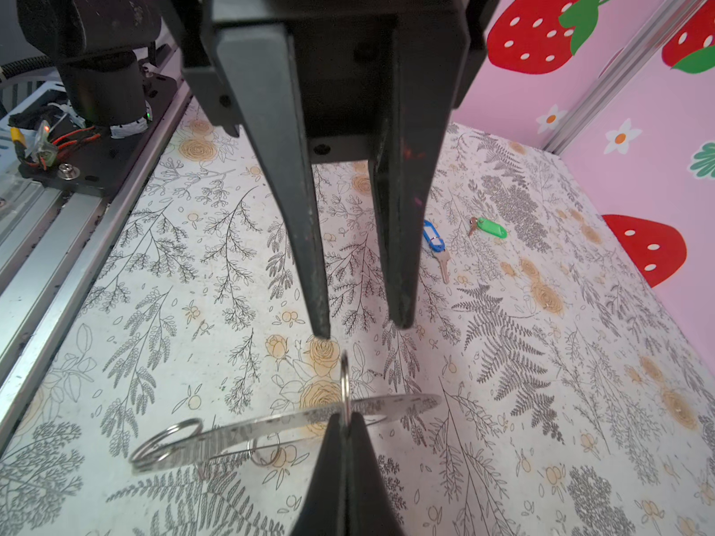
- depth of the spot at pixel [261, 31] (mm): 74
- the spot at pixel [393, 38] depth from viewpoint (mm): 78
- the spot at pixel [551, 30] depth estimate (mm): 544
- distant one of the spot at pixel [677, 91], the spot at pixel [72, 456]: spot at pixel [677, 91]
